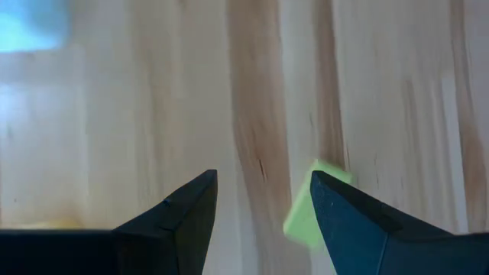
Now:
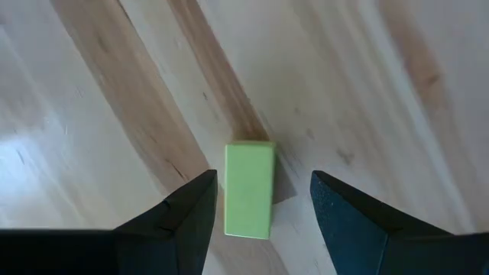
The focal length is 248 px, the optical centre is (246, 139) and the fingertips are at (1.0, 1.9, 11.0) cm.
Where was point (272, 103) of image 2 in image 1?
[358, 143]
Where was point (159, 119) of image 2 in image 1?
[266, 121]
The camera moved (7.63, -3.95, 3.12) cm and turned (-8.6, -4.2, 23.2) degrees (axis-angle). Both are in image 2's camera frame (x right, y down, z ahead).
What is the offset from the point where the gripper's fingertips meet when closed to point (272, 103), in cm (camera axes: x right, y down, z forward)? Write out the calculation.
Same point in image 1: (358, 143)
Lens distortion: small
Corrected for the turn = (358, 143) rotated by (8.6, 4.2, -23.2) degrees = (367, 55)
Disparity in x = 367 − 272 = 95 px
Pixels from centre = 367 − 246 = 121 px
Depth = (focal length × move right − pixels from centre × move ahead) / disparity = (248 × 7.63 − 121 × 3.12) / 95 = (1892.24 − 377.52) / 95 = 1514.72 / 95 = 15.9 cm
Right of the camera = (x − centre x) × depth / focal length = (272 − 246) × 15.9 / 248 = 1.7 cm
Down from the camera = (y − centre y) × depth / focal length = (103 − 139) × 15.9 / 248 = -2.3 cm
Offset = (right, down, depth) − fingertips = (1.7, -2.3, 15.9) − (1.0, 1.9, 11.0) = (0.7, -4.2, 4.9) cm
Between the fingers? no
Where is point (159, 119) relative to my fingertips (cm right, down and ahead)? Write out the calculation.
Same point in image 1: (266, 121)
Lens distortion: small
Corrected for the turn = (266, 121) rotated by (8.6, 4.2, -23.2) degrees = (268, 73)
Disparity in x = 268 − 159 = 109 px
Pixels from centre = 268 − 246 = 22 px
Depth = (focal length × move right − pixels from centre × move ahead) / disparity = (248 × 7.63 − 22 × 3.12) / 109 = (1892.24 − 68.64) / 109 = 1823.6 / 109 = 16.7 cm
Right of the camera = (x − centre x) × depth / focal length = (159 − 246) × 16.7 / 248 = -5.9 cm
Down from the camera = (y − centre y) × depth / focal length = (119 − 139) × 16.7 / 248 = -1.3 cm
Offset = (right, down, depth) − fingertips = (-5.9, -1.3, 16.7) − (1.0, 1.9, 11.0) = (-6.9, -3.2, 5.7) cm
Between the fingers? no
